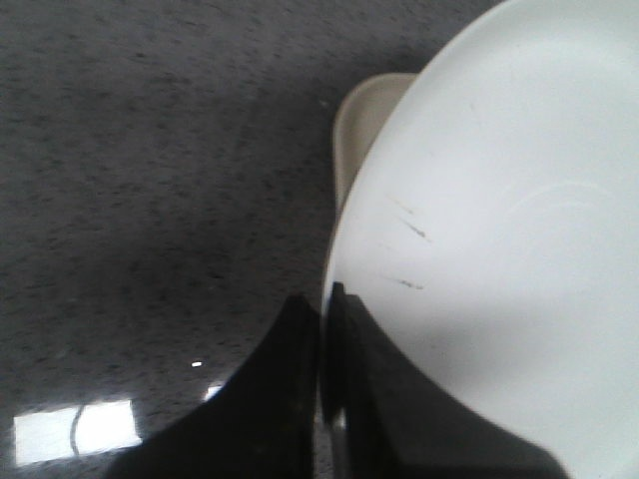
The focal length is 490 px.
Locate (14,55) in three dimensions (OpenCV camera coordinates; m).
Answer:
(-0.135, -0.071, 0.217)

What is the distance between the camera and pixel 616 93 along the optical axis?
0.509 ft

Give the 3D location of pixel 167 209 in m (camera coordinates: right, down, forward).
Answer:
(-0.070, -0.004, 0.225)

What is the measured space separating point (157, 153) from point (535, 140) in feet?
0.528

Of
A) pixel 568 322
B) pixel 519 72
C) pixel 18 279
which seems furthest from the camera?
pixel 18 279

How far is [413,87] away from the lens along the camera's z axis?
127 millimetres

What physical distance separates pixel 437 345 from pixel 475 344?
0.044ft

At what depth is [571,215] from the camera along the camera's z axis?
0.157 m

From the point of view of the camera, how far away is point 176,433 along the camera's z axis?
0.064 meters

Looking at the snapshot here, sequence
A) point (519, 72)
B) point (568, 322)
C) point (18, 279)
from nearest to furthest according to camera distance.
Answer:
point (519, 72) → point (568, 322) → point (18, 279)

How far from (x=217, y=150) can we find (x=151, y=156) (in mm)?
30

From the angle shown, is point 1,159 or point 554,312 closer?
point 554,312

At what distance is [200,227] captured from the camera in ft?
0.747

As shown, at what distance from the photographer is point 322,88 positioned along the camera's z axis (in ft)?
0.827

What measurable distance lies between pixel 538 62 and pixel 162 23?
17.4cm

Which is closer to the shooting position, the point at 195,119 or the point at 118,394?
the point at 118,394

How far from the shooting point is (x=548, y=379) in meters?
0.163

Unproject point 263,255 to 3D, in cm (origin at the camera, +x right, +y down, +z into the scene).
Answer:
(-2.7, 1.8, 23.3)

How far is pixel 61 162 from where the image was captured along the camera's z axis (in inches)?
8.51

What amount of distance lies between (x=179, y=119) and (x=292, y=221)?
0.235 feet

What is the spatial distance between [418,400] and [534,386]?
0.355ft

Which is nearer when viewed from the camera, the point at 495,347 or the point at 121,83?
the point at 495,347

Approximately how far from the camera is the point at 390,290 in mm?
140
